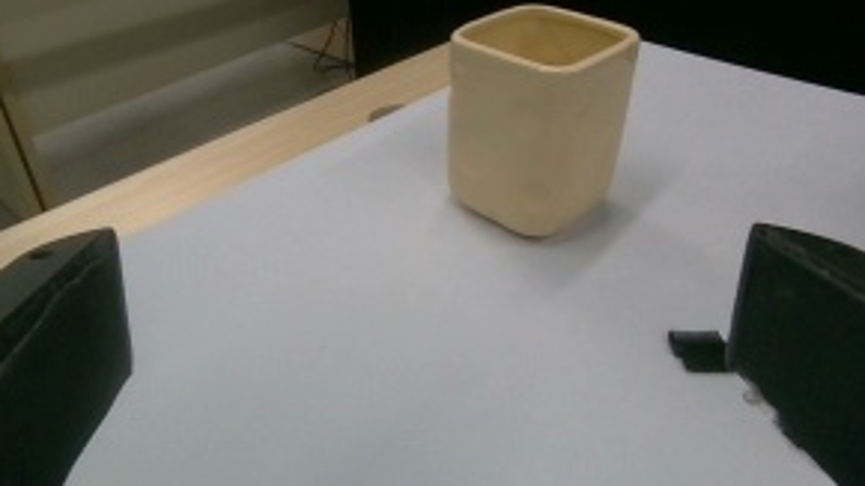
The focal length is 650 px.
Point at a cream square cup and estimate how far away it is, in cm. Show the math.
Location: (505, 159)
Endpoints: (508, 228), (553, 6)
Size in pixels = √((553 - 508)² + (228 - 6)²) = 227 px
Real size ≈ 13.6 cm
Depth = focal length × real size / size in pixels = 650 × 13.6 / 227 = 38.9 cm
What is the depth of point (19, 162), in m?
1.41
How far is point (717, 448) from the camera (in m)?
0.27
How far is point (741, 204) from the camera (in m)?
0.41
